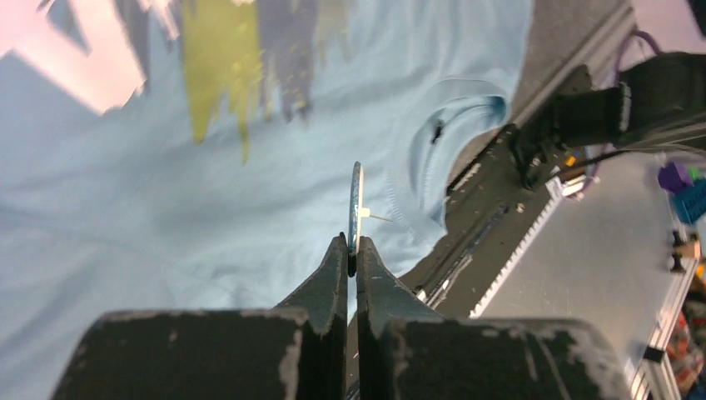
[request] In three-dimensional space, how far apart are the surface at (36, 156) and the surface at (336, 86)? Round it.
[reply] 18 centimetres
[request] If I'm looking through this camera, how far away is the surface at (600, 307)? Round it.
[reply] 52 centimetres
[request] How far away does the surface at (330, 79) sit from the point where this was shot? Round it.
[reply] 27 centimetres
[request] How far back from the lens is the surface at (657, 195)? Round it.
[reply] 63 centimetres
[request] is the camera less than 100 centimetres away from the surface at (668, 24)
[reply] yes
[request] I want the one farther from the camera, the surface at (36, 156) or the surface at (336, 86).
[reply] the surface at (336, 86)
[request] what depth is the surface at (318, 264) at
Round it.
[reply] 26 centimetres
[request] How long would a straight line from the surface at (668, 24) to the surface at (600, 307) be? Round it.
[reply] 45 centimetres
